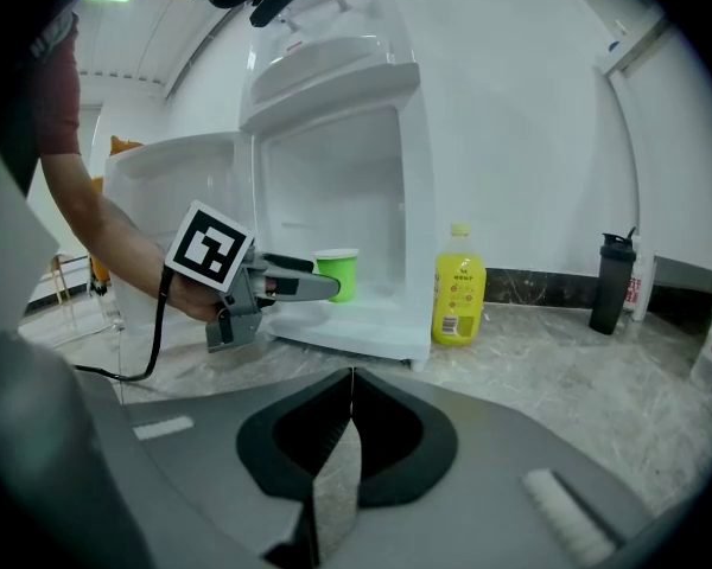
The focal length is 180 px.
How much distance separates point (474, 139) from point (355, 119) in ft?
1.198

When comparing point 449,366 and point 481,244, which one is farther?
point 481,244

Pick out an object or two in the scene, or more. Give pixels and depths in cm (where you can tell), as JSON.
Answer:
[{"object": "black bottle", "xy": [611, 279]}, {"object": "yellow bottle", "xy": [458, 298], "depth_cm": 25.9}, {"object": "cup", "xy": [337, 274]}]

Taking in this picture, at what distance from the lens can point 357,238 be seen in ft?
1.359

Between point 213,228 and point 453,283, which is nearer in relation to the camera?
point 213,228

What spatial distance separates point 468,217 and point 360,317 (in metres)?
0.398

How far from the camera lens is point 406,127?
0.183 meters

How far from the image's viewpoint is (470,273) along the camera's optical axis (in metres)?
0.246

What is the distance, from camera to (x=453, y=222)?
1.427 feet

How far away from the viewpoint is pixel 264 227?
292 millimetres

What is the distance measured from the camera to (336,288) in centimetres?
23.0

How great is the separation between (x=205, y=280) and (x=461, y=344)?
368 mm

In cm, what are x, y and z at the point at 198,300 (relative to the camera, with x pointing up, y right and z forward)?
(-1.8, -17.2, 15.7)

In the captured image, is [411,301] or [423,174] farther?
[411,301]

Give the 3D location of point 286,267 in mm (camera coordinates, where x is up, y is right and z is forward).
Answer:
(26, -107, 264)

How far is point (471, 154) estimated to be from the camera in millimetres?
361

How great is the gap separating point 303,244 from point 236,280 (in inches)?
9.55

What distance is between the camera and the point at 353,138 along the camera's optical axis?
271mm
